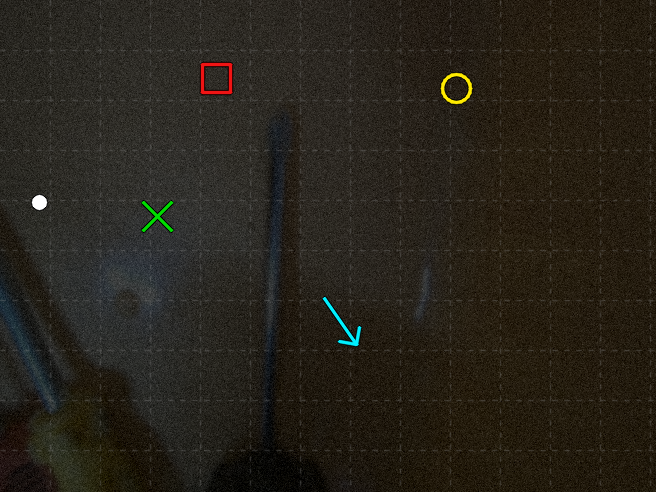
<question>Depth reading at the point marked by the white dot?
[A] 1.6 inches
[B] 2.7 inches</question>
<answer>B</answer>
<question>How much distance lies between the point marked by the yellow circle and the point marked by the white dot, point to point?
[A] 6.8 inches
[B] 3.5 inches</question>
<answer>B</answer>
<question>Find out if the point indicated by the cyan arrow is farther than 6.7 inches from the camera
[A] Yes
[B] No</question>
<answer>B</answer>
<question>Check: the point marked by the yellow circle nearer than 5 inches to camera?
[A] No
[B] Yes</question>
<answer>B</answer>
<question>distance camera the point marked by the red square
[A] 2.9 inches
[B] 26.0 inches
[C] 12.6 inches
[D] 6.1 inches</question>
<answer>A</answer>
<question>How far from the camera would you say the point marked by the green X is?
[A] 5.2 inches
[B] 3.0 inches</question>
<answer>B</answer>
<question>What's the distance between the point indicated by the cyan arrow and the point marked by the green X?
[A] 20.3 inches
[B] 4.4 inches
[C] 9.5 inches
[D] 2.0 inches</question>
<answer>D</answer>
